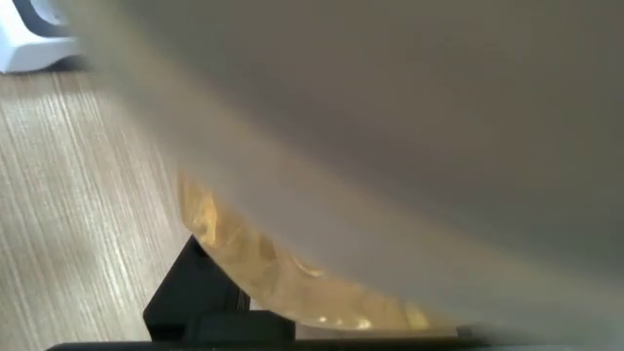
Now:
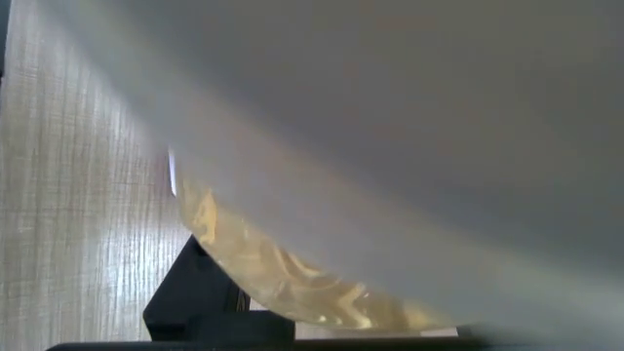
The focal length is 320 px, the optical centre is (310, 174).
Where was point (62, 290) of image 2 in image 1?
out of view
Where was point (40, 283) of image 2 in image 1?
out of view
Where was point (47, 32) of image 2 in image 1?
out of view
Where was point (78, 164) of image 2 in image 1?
out of view
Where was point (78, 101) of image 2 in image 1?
out of view
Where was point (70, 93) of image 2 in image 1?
out of view
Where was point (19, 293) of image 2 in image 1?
out of view
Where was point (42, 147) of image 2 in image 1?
out of view
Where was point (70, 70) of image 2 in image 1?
out of view
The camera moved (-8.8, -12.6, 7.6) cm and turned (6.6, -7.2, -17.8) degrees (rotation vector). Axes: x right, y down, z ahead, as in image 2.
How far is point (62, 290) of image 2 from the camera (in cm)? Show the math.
Same point in image 1: out of view, so can't triangulate
Depth ≈ 17.3 cm
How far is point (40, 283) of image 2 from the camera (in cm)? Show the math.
Same point in image 1: out of view, so can't triangulate
Depth ≈ 16.6 cm
